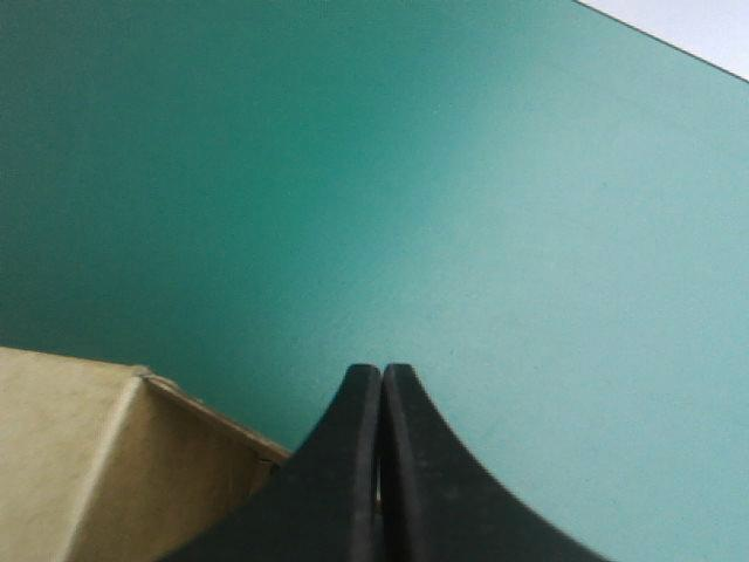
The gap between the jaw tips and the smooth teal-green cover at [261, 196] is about 25.1 centimeters.
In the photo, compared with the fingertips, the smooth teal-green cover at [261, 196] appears higher.
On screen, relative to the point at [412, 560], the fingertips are higher.
